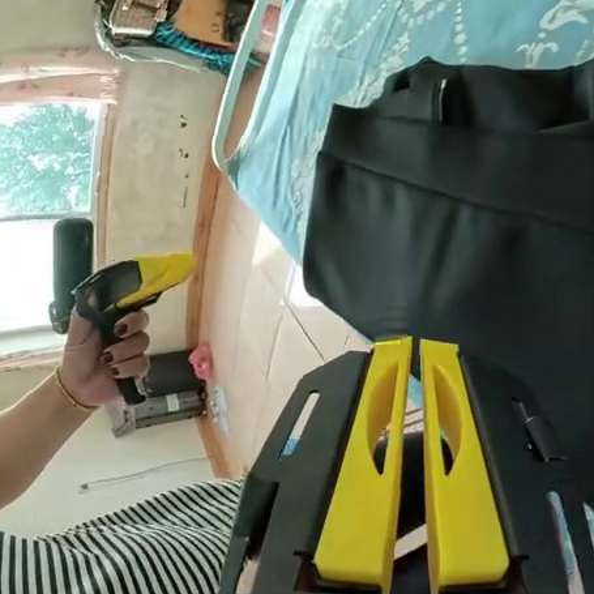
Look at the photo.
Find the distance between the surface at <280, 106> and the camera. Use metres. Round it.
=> 0.91
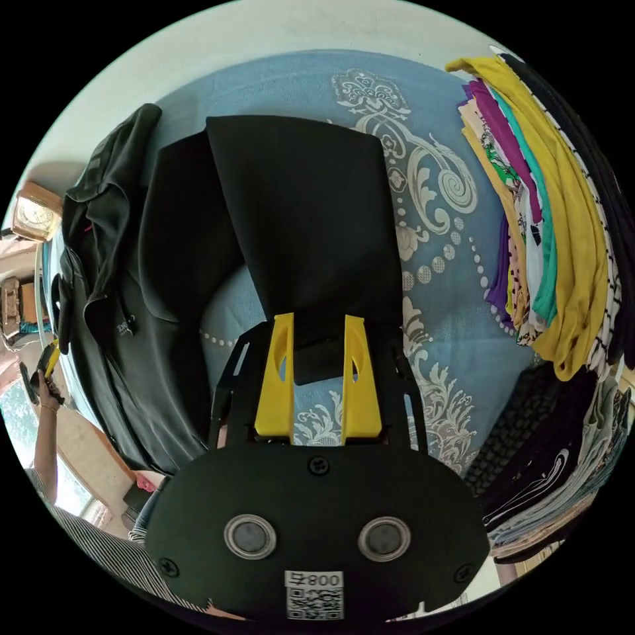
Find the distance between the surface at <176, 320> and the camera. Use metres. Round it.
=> 0.16
